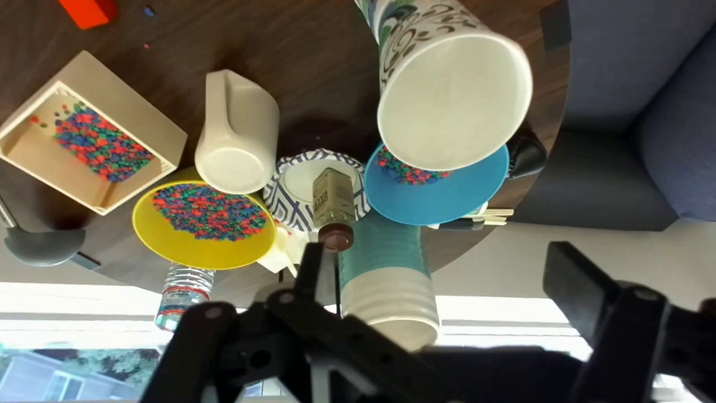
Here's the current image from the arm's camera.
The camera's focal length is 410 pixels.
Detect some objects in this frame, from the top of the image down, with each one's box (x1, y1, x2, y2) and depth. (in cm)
1. beige rectangular box: [0, 51, 187, 215]; 46.1 cm
2. white mug: [195, 70, 279, 194]; 40.1 cm
3. blue bowl: [364, 144, 509, 226]; 55.0 cm
4. white blue patterned bowl: [263, 148, 370, 231]; 57.1 cm
5. yellow bowl: [133, 167, 276, 270]; 54.4 cm
6. small spice bottle: [313, 168, 356, 252]; 50.3 cm
7. gray ladle: [0, 198, 86, 266]; 56.9 cm
8. teal and white cup: [339, 211, 440, 351]; 50.6 cm
9. clear plastic water bottle: [155, 263, 215, 332]; 56.4 cm

